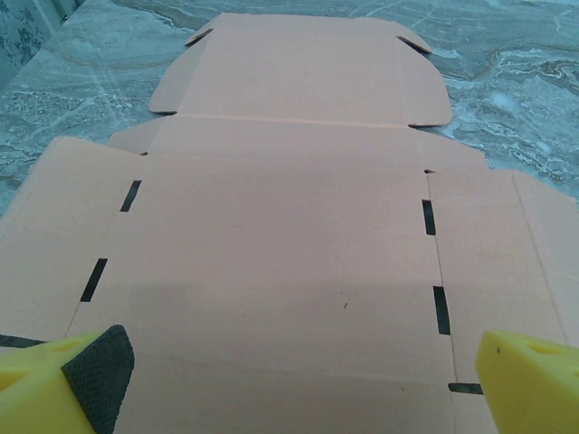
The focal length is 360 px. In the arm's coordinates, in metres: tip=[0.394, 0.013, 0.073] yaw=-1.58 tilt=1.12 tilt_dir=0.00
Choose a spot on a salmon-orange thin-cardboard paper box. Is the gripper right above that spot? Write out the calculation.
Salmon-orange thin-cardboard paper box: at (280, 248)
Where the gripper would land: (301, 398)
Error right in the image ~ -0.010 m
Error up in the image ~ 0.069 m
Image right, in the arm's axes = (cos(yaw), sin(yaw)) = (cos(-1.58), sin(-1.58)) = (-0.009, -1.000)
Image up, in the arm's axes = (-sin(yaw), cos(yaw)) = (1.000, -0.009)
Move = error right * image right + error up * image up = -0.010 * (-0.009, -1.000) + 0.069 * (1.000, -0.009) = (0.069, 0.009) m
Target = tip + move = (0.394, 0.013) + (0.069, 0.009) = (0.463, 0.022) m
Length of the move = sqrt(0.069**2 + 0.009**2) = 0.070 m
Lined up (within 0.02 m)? 0.070 >= 0.02, so no
